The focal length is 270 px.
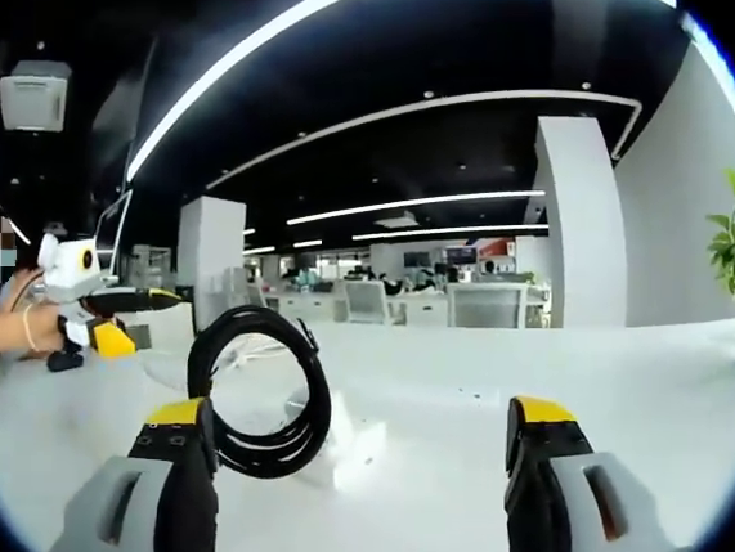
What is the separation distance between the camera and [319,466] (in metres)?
0.17

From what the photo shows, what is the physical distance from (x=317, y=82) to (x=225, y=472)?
2.78m

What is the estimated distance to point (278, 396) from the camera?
1.115ft

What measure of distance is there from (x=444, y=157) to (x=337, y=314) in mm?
2542

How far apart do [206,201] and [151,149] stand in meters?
2.01

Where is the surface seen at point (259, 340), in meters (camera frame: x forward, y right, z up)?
(0.534, -0.229, -0.135)

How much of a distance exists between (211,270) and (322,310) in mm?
2779

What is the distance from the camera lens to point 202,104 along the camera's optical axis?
6.903 feet

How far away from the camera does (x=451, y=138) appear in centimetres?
290.3

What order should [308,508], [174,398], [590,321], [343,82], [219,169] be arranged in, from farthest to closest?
[219,169] → [343,82] → [590,321] → [174,398] → [308,508]

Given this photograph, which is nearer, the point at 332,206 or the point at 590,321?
the point at 590,321

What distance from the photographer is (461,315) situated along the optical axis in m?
1.46

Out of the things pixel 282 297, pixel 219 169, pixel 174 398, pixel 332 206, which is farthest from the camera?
pixel 332 206

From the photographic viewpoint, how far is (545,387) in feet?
1.05

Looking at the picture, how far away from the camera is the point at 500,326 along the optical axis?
1.38 metres

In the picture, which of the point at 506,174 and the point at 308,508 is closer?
the point at 308,508

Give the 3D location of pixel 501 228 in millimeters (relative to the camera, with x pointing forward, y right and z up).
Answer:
(4749, 2577, 934)

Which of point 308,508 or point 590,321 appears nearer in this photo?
point 308,508

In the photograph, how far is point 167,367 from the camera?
0.40m

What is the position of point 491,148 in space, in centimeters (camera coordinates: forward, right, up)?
(298.5, 159.7, 165.7)

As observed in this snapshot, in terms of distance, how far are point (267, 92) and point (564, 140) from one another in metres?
2.92

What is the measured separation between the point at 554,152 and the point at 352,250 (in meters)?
3.78

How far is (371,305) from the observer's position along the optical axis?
2.46m
